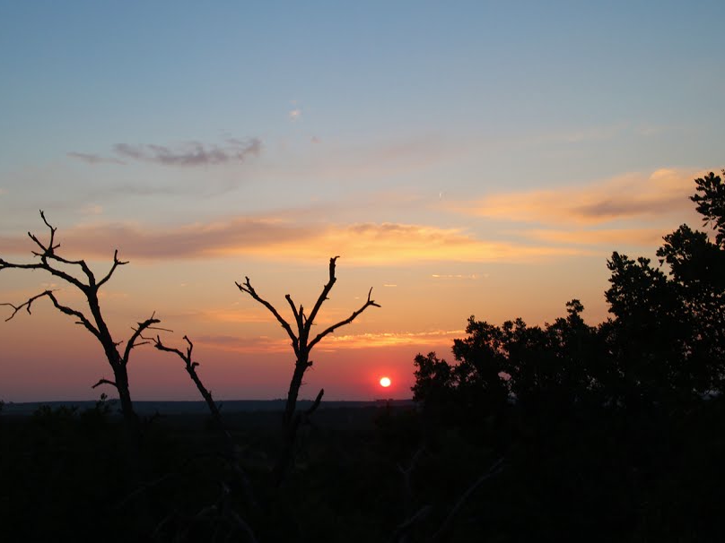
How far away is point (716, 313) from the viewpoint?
20.3 metres

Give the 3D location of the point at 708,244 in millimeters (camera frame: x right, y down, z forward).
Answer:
(8998, -712, 20203)

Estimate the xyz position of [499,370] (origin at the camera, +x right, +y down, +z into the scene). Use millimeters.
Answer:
(6255, 4528, 35551)

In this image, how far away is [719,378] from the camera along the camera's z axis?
1997 centimetres

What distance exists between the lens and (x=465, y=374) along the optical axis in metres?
36.2

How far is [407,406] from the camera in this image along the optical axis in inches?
1723

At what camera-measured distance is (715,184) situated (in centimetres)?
2084

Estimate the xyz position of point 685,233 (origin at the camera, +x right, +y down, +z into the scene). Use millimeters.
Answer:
(8650, -1023, 20830)

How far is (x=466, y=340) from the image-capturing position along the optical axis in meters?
36.9

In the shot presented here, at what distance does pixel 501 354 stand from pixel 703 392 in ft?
53.9

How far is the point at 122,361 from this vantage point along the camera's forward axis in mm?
12888

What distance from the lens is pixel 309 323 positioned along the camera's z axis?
11545 mm

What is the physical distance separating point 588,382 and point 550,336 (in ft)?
12.6

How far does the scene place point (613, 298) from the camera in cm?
2251
